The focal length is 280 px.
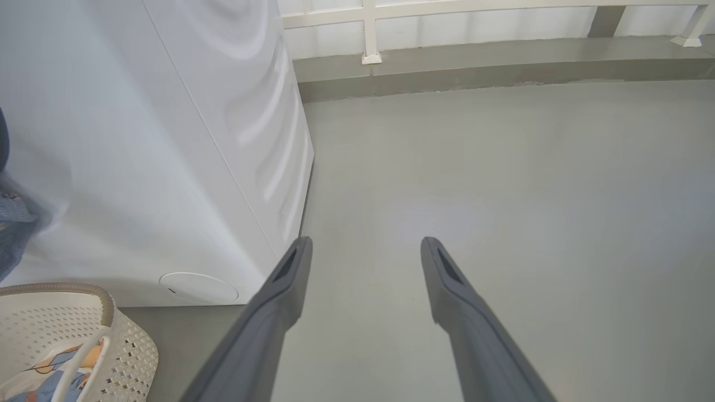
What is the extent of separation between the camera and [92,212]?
26.0 centimetres

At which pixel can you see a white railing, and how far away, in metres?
(369, 34), 0.808 metres

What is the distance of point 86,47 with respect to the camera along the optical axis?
0.154m

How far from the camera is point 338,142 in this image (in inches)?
28.08

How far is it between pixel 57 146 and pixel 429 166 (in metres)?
0.564

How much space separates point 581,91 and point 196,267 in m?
1.001

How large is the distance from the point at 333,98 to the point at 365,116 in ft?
0.451

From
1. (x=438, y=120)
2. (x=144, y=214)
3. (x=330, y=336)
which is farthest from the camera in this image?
(x=438, y=120)

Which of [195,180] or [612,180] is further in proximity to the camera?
[612,180]

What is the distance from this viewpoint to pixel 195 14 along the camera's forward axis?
0.751 ft

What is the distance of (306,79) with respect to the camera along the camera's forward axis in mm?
832

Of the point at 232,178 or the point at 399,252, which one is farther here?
the point at 399,252

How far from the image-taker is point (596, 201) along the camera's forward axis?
1.596ft

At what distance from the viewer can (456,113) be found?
2.427 ft

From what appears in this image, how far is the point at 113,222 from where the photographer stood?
272mm

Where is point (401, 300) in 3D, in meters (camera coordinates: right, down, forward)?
(0.066, 0.151, 0.411)

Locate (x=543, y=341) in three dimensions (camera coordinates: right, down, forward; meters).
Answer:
(0.242, 0.185, 0.348)

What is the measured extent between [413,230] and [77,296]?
505 mm
